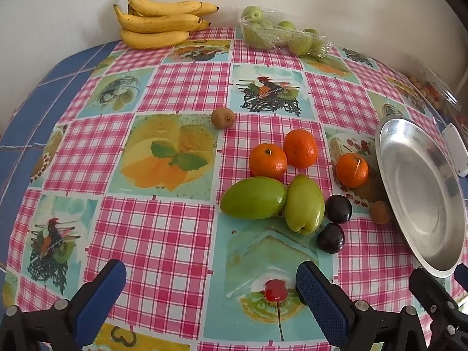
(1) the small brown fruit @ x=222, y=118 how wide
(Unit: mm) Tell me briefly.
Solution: The real-world width of the small brown fruit @ x=222, y=118 is close to 27 mm.
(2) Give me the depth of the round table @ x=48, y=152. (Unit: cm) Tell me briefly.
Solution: The estimated depth of the round table @ x=48, y=152 from the camera is 24.6 cm.
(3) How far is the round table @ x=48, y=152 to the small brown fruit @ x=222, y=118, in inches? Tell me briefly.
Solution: The 3D distance between the round table @ x=48, y=152 and the small brown fruit @ x=222, y=118 comes to 10.7 in.
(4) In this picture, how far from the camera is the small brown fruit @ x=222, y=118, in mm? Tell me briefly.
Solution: The camera is separated from the small brown fruit @ x=222, y=118 by 208 mm.
